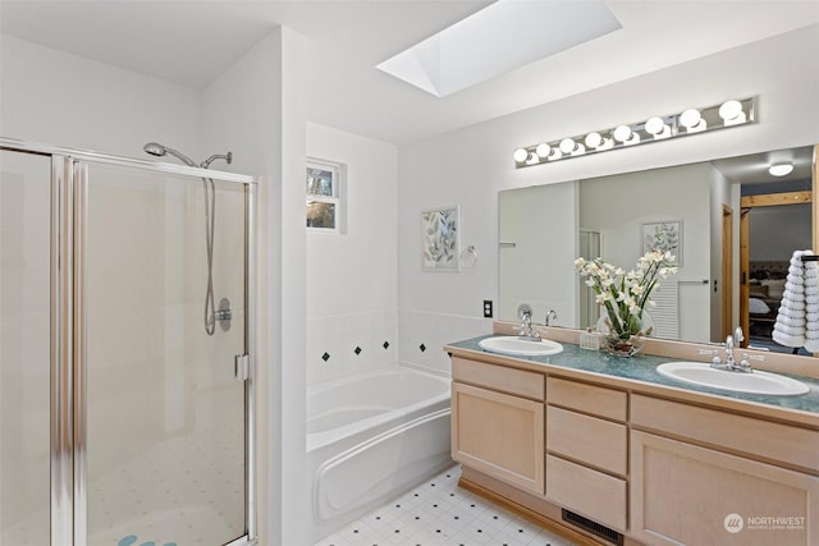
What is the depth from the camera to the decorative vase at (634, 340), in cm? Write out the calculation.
Edge pixels: (596, 330), (654, 330)
Real size parallel to the image plane ~ 31.6 cm
Size in the image = 654 - 596 = 58 px
Focal length ~ 400 px
Depth = focal length * real size / size in the image = 400 * 31.6 / 58 = 217.9 cm
